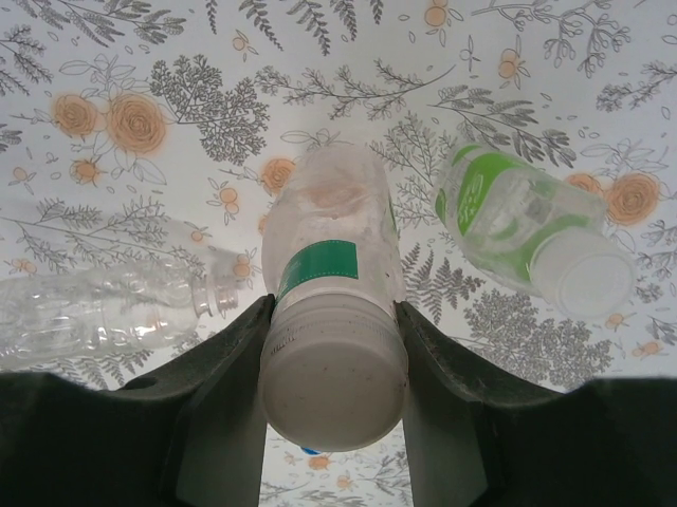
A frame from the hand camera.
Estimate the camera's range to the green-tinted bottle @ (x=513, y=222).
1) 301mm 2) 760mm 3) 190mm 4) 479mm

3) 190mm

Depth reading at the upright colourless bottle @ (x=330, y=226)?
1) 162mm 2) 113mm

1) 162mm

how far away is the white cap @ (x=336, y=381) from the camera in this shot
1) 35mm 2) 191mm 3) 61mm 4) 108mm

4) 108mm

